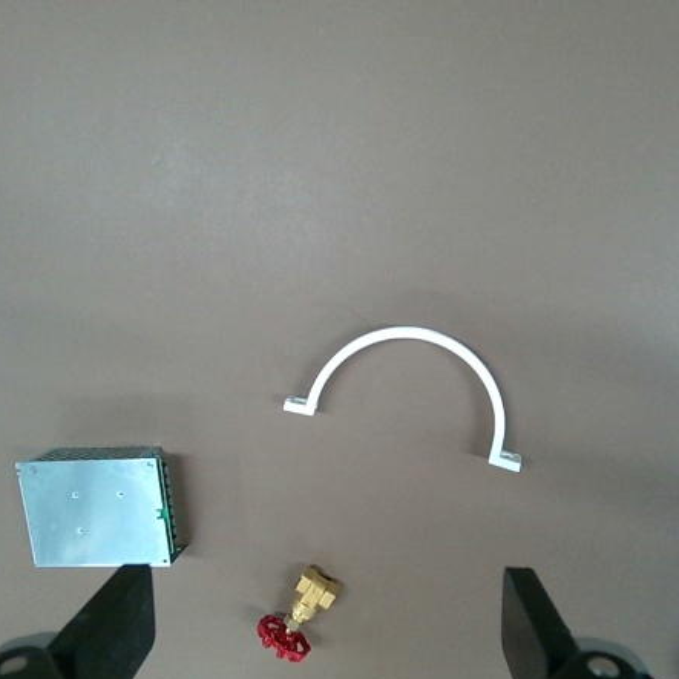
What about the flat grey metal box at <100, 506>, within 90 centimetres of the jaw tips? Return a boolean.
True
